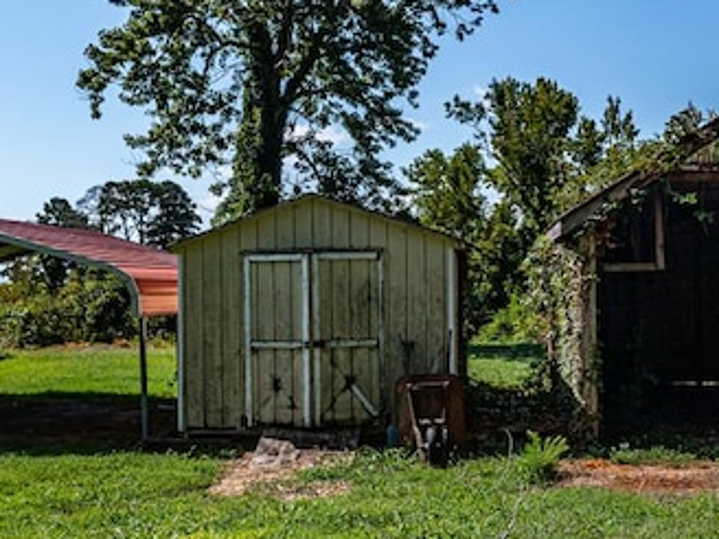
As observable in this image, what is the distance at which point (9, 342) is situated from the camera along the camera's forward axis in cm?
2190

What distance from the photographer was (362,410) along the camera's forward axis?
9364 millimetres

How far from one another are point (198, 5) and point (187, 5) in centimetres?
30

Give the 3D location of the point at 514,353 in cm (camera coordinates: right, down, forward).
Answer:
(342, 185, 1806)

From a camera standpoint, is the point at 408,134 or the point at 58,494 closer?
the point at 58,494

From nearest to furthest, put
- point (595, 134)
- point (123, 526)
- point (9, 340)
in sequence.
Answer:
point (123, 526) → point (595, 134) → point (9, 340)

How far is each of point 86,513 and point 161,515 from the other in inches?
22.8

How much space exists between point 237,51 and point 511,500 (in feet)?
57.8

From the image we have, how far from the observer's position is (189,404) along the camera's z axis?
9.58m

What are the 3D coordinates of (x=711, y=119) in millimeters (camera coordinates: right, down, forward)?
(3679, -1572, 8356)

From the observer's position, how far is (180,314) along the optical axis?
31.1 ft

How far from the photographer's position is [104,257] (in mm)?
9849

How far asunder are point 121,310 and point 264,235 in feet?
46.3

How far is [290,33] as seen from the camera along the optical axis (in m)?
21.3

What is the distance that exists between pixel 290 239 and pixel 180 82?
45.0 ft

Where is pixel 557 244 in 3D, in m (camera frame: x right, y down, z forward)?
(2.25, -0.29, 9.22)

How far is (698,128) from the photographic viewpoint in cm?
838

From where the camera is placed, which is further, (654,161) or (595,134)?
(595,134)

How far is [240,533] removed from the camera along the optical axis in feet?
18.7

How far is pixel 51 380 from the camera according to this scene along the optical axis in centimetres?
1503

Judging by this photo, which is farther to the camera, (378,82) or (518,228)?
(378,82)

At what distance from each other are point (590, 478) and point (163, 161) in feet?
58.8

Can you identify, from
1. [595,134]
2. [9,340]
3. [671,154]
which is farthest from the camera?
[9,340]
